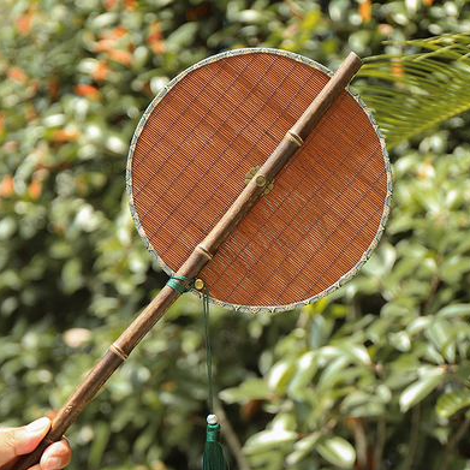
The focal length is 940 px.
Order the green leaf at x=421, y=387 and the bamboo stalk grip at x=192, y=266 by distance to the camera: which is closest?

the bamboo stalk grip

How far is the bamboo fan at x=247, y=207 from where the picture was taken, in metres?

0.688 metres

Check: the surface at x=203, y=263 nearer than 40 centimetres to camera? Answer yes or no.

no

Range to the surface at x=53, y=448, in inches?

27.8 inches

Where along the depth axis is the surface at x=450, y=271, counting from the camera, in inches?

35.8 inches

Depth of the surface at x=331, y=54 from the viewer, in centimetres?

105.2 centimetres

